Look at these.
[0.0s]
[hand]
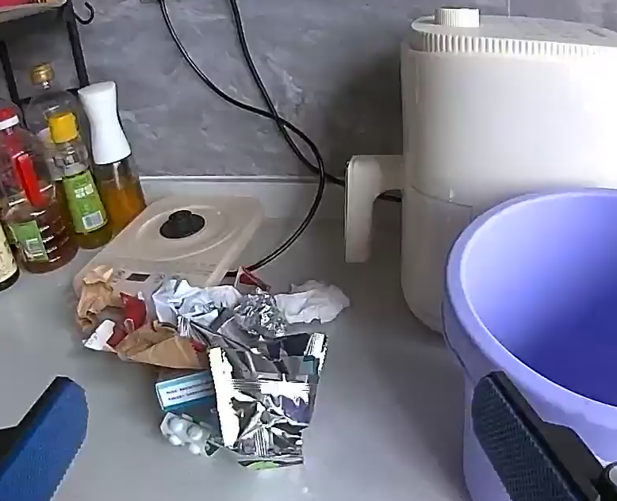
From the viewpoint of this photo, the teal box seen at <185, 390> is 33.8 centimetres away.
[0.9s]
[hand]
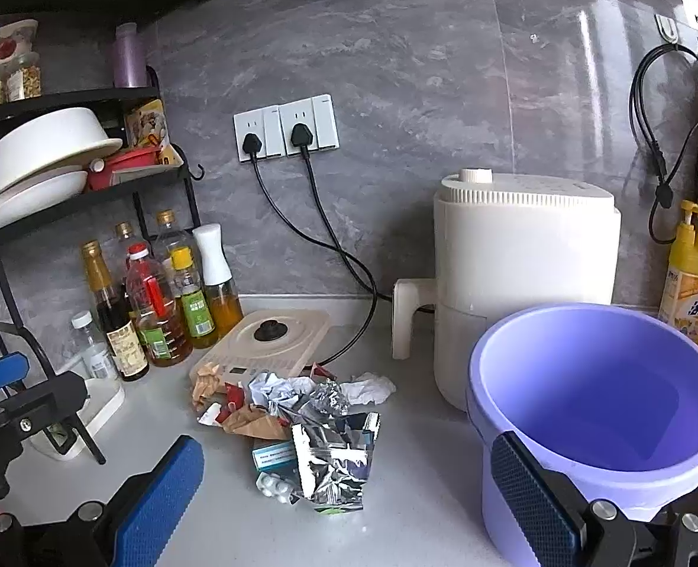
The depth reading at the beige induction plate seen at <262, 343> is 55.5 centimetres.
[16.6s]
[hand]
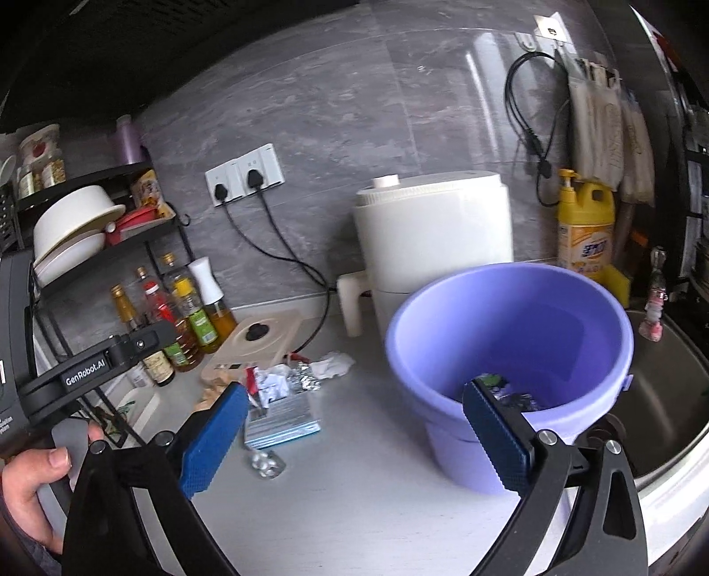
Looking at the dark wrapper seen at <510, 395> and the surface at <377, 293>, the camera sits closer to the dark wrapper seen at <510, 395>.
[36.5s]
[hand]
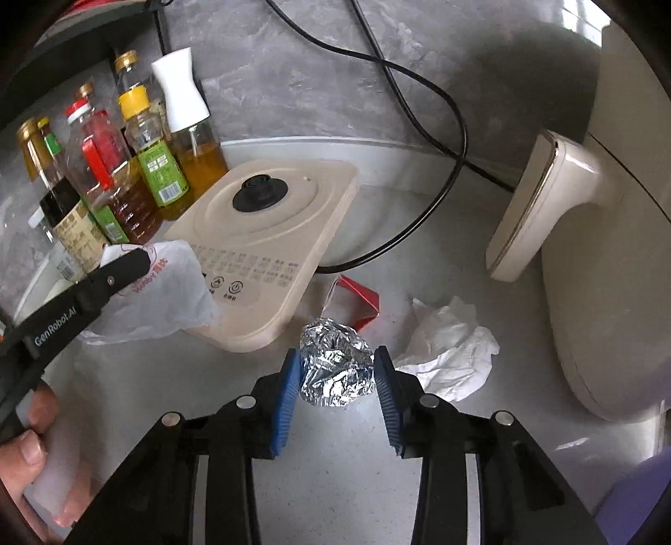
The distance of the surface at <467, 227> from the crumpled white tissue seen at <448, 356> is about 15.2 centimetres.
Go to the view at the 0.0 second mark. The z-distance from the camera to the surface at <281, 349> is 33.8 centimetres.
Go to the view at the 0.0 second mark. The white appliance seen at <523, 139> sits 29.8 centimetres from the camera.
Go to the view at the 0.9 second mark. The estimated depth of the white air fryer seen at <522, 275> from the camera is 30.3 centimetres.
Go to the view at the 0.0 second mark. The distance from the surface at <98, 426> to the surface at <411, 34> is 39.6 centimetres.
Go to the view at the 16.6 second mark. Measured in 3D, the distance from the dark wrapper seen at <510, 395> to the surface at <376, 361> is 23.4 centimetres.
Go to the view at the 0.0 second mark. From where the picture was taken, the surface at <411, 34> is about 33.2 centimetres away.
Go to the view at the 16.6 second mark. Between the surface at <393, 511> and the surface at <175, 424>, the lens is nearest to the surface at <393, 511>.
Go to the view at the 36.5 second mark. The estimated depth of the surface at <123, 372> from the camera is 15.7 centimetres.
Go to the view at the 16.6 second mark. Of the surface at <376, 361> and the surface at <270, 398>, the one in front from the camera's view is the surface at <270, 398>.
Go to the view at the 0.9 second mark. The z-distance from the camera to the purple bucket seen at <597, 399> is 26.9 centimetres.
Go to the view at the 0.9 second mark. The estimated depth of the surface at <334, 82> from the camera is 49.8 centimetres.
